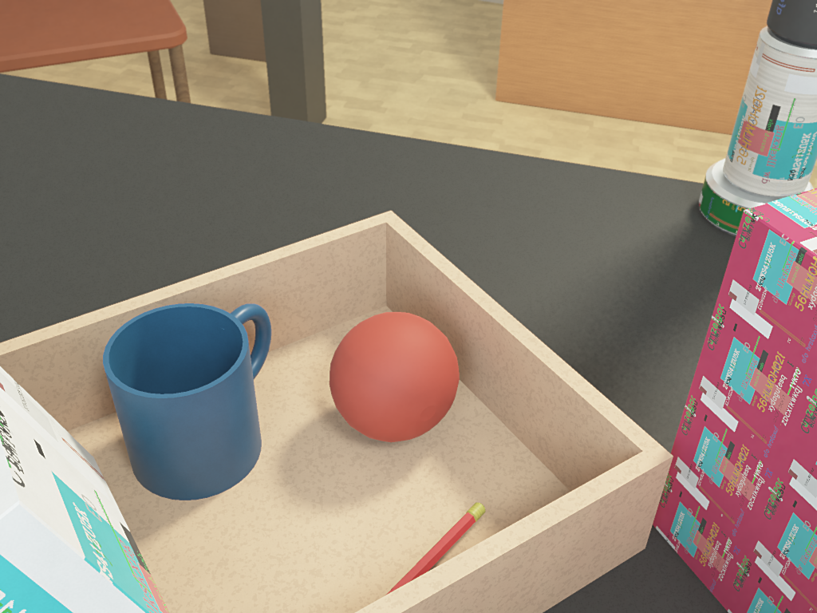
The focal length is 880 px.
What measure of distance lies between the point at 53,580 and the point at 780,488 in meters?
0.300

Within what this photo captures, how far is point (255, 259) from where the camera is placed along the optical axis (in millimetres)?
554

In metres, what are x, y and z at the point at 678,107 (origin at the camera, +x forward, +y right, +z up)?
(2.376, 0.730, 0.538)

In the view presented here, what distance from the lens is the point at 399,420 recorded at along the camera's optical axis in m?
0.491

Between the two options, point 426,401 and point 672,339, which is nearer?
point 426,401

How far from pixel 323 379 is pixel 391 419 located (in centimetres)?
9.6

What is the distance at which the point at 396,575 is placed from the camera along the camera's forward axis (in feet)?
1.508

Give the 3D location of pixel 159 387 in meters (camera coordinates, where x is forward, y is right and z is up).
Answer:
(0.529, -0.150, -0.049)

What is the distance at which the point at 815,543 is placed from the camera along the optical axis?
0.378m

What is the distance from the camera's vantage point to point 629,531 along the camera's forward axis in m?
0.453

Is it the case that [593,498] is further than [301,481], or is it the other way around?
[301,481]

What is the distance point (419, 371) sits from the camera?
1.596ft

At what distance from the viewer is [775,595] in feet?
1.349

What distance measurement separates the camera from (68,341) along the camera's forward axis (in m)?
0.501

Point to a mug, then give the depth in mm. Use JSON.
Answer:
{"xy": [194, 423], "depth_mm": 460}

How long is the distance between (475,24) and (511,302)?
8.264ft

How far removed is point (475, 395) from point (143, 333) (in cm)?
20.8

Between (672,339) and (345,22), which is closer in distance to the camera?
(672,339)
